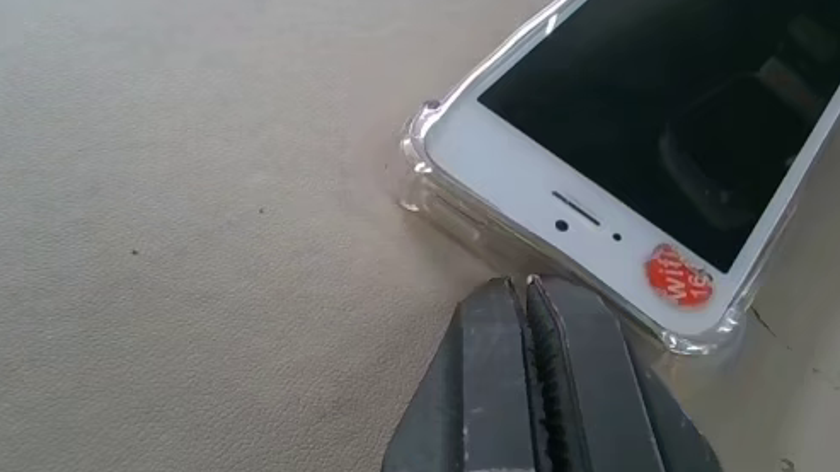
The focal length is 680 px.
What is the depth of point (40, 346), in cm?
8.7
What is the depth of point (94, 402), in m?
0.09
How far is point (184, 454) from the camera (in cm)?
8.4
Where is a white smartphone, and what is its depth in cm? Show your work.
Position in the image: (651, 132)
Opposite edges: (553, 3), (802, 177)
Apparent size = √((802 - 553)² + (177 - 3)²) = 304 px
Real size ≈ 5.7 cm
Distance from the camera = focal length · real size / apparent size = 680 · 5.7 / 304 = 12.8 cm
